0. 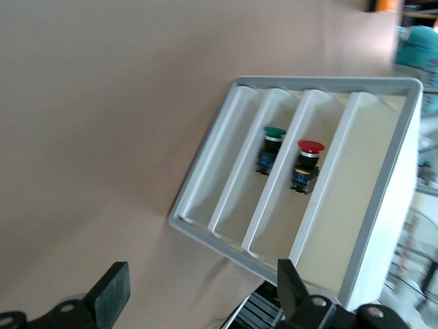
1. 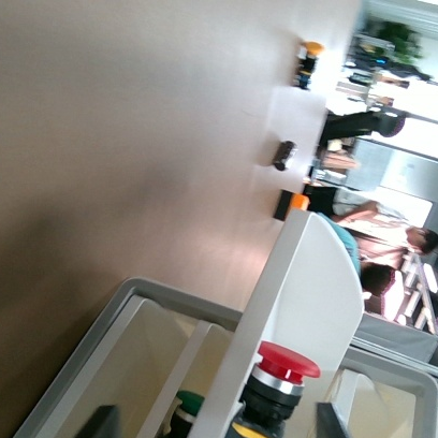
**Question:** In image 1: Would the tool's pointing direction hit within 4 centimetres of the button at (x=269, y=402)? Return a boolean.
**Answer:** true

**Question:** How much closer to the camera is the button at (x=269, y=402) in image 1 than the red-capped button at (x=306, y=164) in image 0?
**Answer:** 19 centimetres

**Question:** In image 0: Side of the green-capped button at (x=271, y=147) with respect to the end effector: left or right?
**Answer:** right

